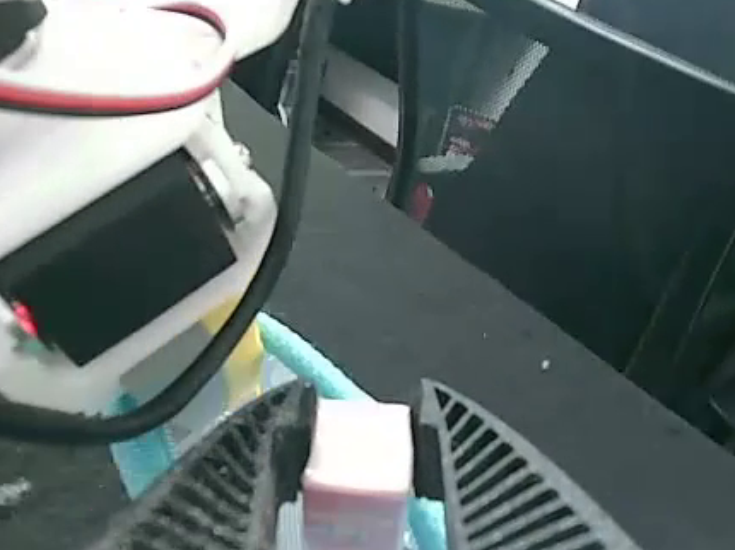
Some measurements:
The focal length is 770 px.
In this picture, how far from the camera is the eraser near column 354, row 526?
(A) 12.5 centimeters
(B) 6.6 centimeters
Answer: A
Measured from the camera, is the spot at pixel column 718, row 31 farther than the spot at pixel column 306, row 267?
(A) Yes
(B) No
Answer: A
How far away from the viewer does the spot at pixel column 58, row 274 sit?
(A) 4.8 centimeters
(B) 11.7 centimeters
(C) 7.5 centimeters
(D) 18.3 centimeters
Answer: B
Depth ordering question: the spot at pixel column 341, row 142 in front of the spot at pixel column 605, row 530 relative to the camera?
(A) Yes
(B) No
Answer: B
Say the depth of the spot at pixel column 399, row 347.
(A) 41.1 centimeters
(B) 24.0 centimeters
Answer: A
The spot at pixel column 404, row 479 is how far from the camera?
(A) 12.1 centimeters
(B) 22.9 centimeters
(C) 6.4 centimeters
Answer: A
